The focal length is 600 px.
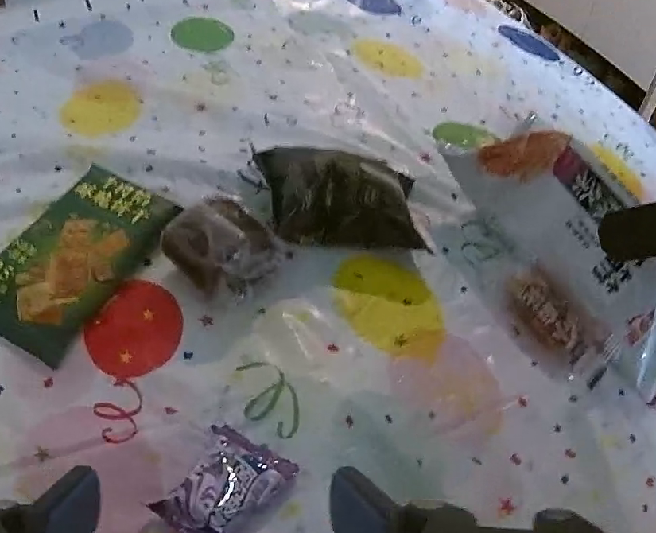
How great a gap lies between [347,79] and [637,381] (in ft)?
0.73

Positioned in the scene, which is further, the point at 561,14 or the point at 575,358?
the point at 561,14

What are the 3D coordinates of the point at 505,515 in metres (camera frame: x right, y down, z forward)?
(0.061, 0.079, 0.176)

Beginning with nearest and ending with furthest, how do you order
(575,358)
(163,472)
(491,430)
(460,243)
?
(163,472) → (491,430) → (575,358) → (460,243)

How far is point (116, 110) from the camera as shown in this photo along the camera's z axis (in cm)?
28.6

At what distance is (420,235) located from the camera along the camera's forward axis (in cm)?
23.7

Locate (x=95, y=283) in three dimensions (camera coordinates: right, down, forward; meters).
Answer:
(-0.083, 0.005, 0.201)

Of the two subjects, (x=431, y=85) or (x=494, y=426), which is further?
(x=431, y=85)

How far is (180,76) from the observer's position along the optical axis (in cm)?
31.4

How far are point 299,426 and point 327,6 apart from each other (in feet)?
1.06

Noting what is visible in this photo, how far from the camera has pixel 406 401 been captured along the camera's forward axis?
19.9 cm

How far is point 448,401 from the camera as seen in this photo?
0.20 m

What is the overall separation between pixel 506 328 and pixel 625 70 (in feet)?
6.69

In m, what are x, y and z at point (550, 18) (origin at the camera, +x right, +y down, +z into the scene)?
(0.902, -0.978, 2.078)

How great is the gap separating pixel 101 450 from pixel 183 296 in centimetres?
6.7

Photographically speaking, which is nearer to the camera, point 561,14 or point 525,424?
point 525,424

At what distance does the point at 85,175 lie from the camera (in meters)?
0.24

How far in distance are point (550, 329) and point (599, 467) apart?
57mm

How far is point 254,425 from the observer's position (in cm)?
18.4

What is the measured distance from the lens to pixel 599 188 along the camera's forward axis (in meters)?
0.22

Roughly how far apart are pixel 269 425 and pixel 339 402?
0.083ft

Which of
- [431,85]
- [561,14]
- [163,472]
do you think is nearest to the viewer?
[163,472]

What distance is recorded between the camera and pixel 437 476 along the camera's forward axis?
182 mm
